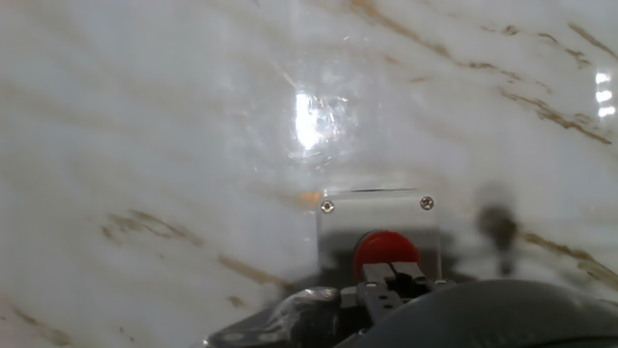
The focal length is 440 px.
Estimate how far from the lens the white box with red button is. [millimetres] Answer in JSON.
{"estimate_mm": 257}
